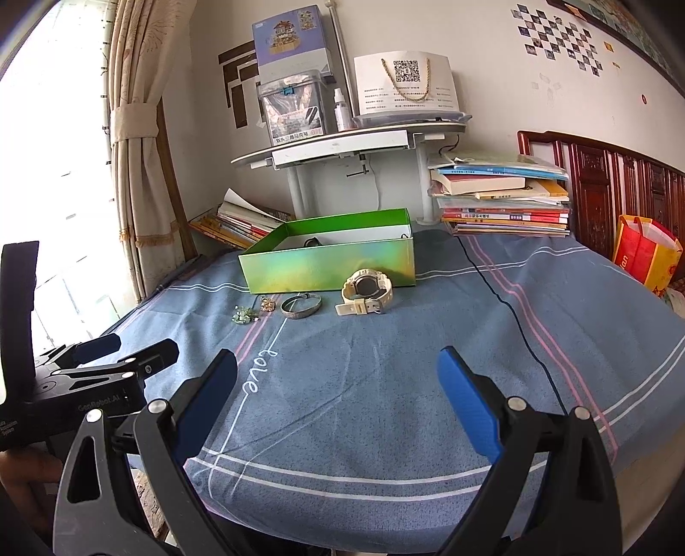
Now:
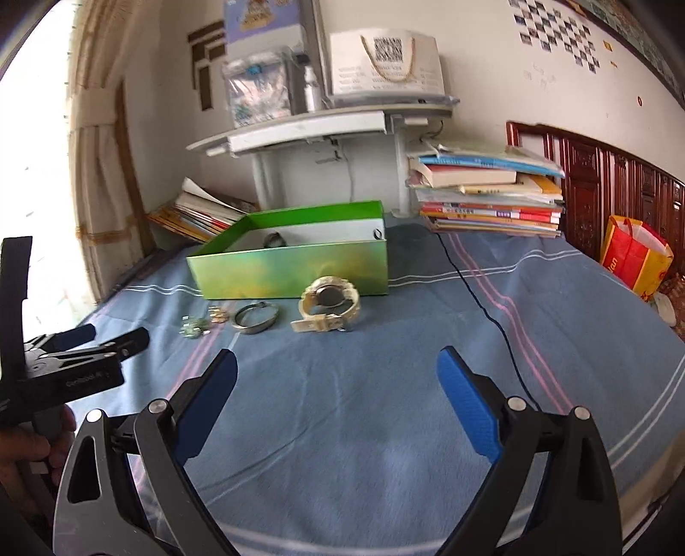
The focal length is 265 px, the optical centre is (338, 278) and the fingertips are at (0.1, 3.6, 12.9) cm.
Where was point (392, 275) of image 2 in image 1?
[418, 270]
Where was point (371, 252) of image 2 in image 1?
[401, 249]
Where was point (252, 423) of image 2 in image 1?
[304, 384]
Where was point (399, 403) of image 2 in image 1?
[428, 363]
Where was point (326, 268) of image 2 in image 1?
[362, 263]
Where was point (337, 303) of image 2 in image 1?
[373, 292]
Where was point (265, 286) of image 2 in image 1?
[308, 281]
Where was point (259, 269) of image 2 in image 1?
[303, 265]
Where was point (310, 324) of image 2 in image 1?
[351, 308]
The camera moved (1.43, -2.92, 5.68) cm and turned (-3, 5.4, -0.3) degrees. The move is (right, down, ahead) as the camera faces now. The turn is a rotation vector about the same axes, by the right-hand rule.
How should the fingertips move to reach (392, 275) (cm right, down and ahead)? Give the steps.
Same point in image 1: (418, 270)
Lens distortion: small
Without the rotation = (418, 270) rotated by (3, -5.4, 0.3) degrees = (392, 257)
Disparity in y = 257 - 275 = -18 px
Pixels from centre = 257 - 278 = -21 px
Depth = (focal length * move down - pixels from centre * move ahead) / disparity = (265 * (-2.92) - (-21) * 5.68) / (-18) = (-773.8 - (-119.28)) / (-18) = -654.52 / (-18) = 36.4 cm
Right of the camera = (x - centre x) * depth / focal length = (392 - 338) * 36.4 / 265 = 7.4 cm
Down from the camera = (y - centre y) * depth / focal length = (275 - 278) * 36.4 / 265 = -0.4 cm
From the fingertips = (right, down, depth) - fingertips = (7.4, -0.4, 36.4) - (0.1, 3.6, 12.9) = (7.3, -4.0, 23.5) cm
Between the fingers? no
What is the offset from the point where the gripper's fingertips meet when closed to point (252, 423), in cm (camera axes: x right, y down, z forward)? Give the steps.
Same point in image 1: (304, 384)
Lens distortion: too large to triangulate
Depth by eye: about 18.6 cm
Right of the camera: about -7.1 cm
Down from the camera: about 12.0 cm
From the fingertips = (right, down, depth) - fingertips = (-7.1, 12.0, 18.6) - (0.1, 3.6, 12.9) = (-7.2, 8.4, 5.7) cm
Between the fingers? no
